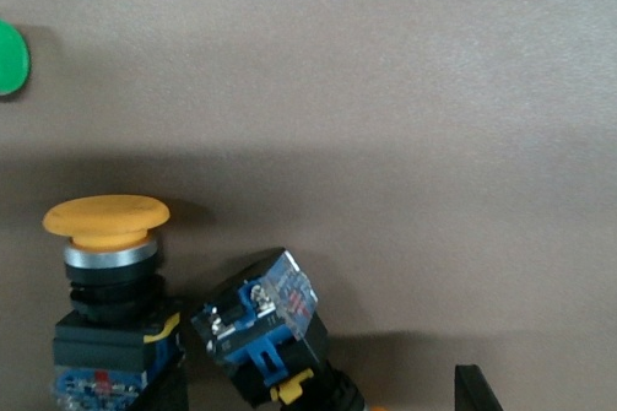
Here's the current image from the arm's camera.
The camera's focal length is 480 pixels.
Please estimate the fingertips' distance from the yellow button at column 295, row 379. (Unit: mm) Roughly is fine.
17 millimeters
